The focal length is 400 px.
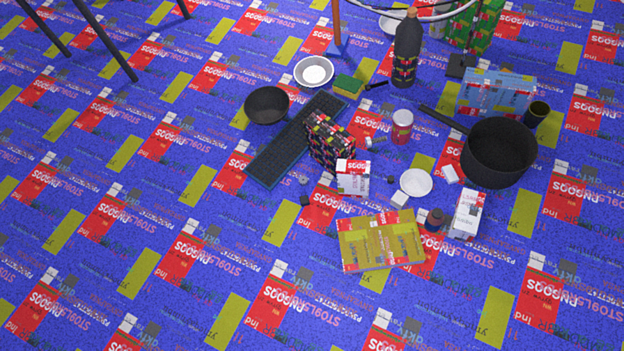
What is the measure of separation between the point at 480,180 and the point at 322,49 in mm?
795

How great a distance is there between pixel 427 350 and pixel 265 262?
1.679 ft

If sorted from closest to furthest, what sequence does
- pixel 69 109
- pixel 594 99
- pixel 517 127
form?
pixel 517 127 < pixel 594 99 < pixel 69 109

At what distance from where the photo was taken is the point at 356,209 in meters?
1.260

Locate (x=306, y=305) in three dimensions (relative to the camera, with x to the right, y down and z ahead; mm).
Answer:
(-17, 370, 1141)

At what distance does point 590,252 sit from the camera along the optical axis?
3.690 feet

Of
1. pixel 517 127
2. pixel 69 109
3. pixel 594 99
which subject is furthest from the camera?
pixel 69 109

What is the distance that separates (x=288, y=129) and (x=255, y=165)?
0.176 meters

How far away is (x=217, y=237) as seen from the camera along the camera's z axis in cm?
126.8

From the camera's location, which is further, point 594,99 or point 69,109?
point 69,109

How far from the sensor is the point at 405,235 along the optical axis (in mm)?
1169

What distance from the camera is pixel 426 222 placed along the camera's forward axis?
3.842 ft

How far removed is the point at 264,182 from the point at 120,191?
1.679 feet

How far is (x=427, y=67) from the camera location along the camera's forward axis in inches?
58.84

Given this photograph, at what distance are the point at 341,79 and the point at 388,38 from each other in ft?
0.978

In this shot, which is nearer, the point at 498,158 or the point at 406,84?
the point at 498,158

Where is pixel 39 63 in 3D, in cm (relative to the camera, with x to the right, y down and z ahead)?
(-118.1, -48.4, 173.4)

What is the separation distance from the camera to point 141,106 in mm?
1556

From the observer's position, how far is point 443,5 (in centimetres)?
144.9

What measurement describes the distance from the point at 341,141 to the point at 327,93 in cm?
38.6

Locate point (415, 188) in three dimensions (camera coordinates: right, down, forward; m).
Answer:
(0.328, 0.041, 1.268)

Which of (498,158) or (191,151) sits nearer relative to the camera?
(498,158)

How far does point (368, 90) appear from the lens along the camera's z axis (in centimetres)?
145.8
